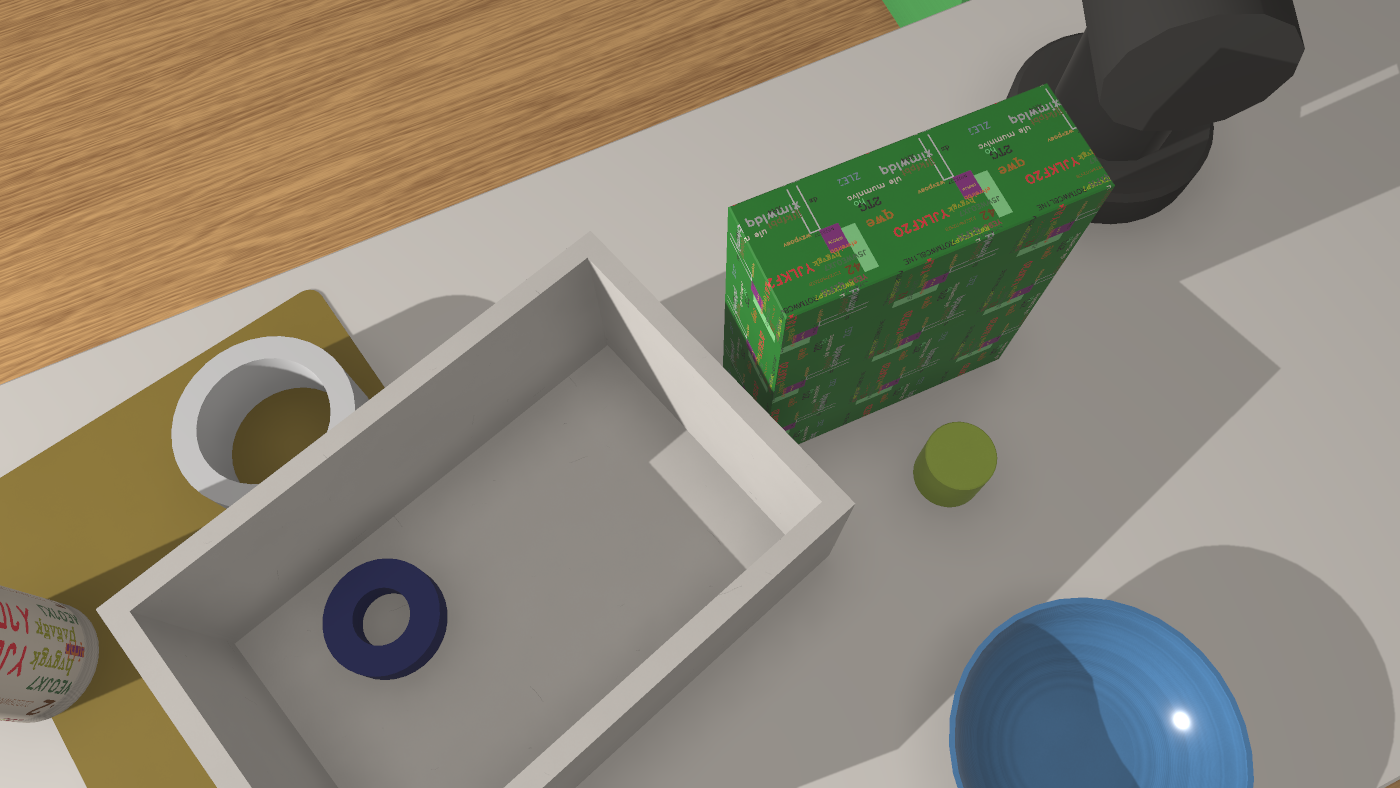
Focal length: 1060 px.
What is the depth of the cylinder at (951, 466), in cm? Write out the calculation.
Real span ≈ 5.1 cm
Opposite edges: (924, 496), (983, 431)
Apparent span = √((983 - 924)² + (496 - 431)²) = 88 px
Distance from the camera = focal length × real span / apparent span = 1060 × 5.1 / 88 = 61.4 cm
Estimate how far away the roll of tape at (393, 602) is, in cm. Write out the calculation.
Real span ≈ 6.4 cm
Opposite edges: (358, 673), (412, 565)
Apparent span = √((412 - 358)² + (673 - 565)²) = 121 px
Distance from the camera = focal length × real span / apparent span = 1060 × 6.4 / 121 = 56.1 cm
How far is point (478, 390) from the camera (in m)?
0.58
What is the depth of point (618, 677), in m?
0.60
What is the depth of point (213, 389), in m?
0.61
